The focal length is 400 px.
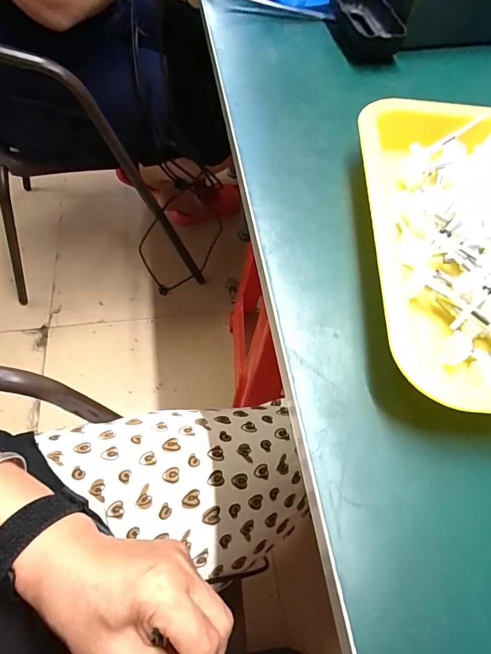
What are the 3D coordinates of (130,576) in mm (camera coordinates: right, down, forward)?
(-66, 144, 222)

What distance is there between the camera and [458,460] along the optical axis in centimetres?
20.1

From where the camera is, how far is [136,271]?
1.202 m

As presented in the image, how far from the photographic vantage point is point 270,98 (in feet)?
1.252

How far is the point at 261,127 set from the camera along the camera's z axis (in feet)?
1.149

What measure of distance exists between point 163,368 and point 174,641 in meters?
0.846

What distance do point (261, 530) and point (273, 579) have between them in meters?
0.460

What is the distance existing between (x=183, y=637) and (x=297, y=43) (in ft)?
1.782

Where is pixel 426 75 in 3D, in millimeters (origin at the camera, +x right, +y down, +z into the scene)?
(190, -263, 429)

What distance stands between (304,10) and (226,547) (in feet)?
1.973

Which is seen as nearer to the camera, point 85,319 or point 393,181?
point 393,181

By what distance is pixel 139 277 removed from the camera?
3.895ft

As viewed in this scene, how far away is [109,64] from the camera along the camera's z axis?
79.3 cm

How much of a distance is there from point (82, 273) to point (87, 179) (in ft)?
1.186

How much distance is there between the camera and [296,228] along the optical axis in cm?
29.7

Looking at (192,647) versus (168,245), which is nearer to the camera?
(192,647)

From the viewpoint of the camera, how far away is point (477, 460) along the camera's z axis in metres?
0.202

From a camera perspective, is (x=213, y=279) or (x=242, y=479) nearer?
(x=242, y=479)

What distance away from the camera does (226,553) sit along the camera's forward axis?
15.51 inches

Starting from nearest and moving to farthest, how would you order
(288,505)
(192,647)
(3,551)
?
1. (192,647)
2. (3,551)
3. (288,505)

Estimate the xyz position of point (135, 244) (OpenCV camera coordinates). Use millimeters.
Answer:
(-335, -248, 1233)

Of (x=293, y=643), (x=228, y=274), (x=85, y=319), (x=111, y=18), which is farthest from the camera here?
(x=228, y=274)

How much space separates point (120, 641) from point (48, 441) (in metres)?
0.254
